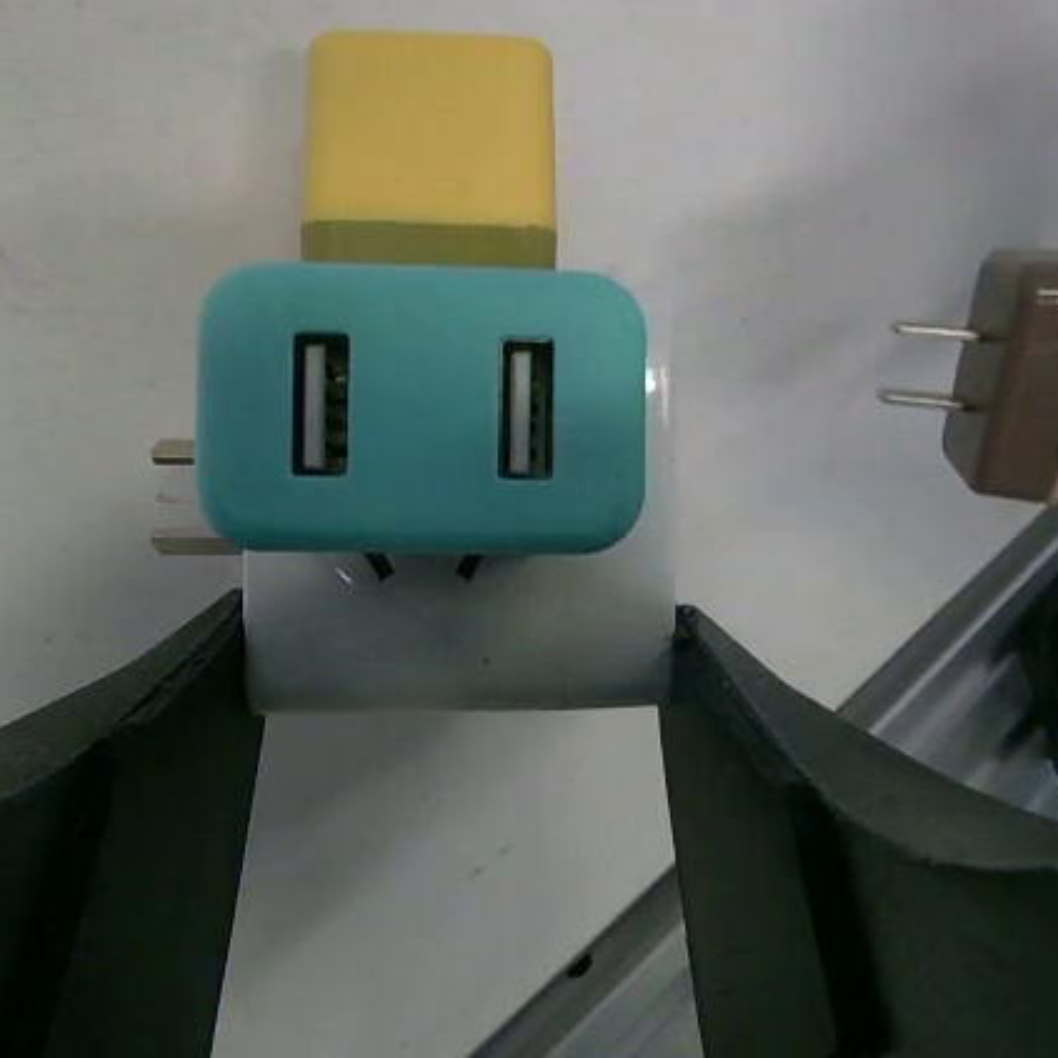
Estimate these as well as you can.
Input: the teal charger at x=396, y=408 how wide
Use centimeters.
Output: Close to 2.7 cm.
Input: At what distance from the camera does the yellow charger at x=428, y=133 appear? Use centimeters.
Output: Roughly 15.6 cm from the viewpoint.
Input: I'm curious how long the teal charger at x=396, y=408 is. Use centimeters.
Output: Somewhere around 4.1 cm.
Input: What distance is the teal charger at x=396, y=408 from the camera at? Use centimeters.
Output: It's about 8.9 cm away.
